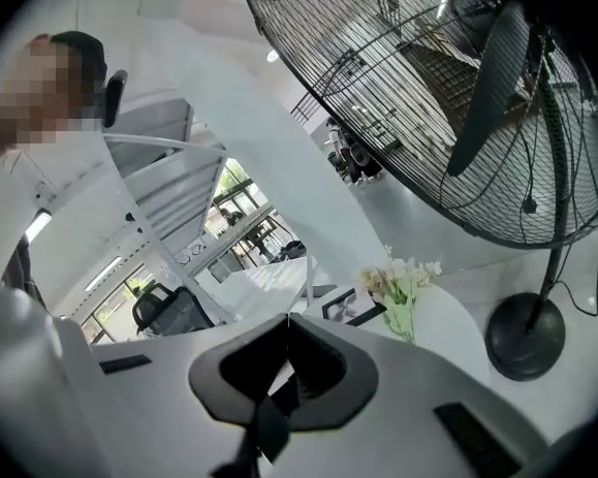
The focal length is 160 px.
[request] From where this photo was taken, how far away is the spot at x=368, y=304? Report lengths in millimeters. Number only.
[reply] 346
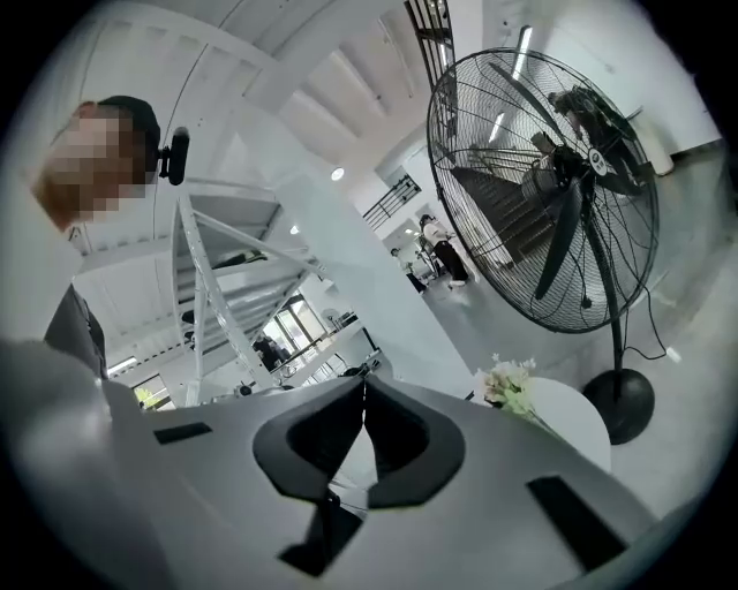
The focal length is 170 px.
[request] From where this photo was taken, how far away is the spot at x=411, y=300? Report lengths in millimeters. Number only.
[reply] 745
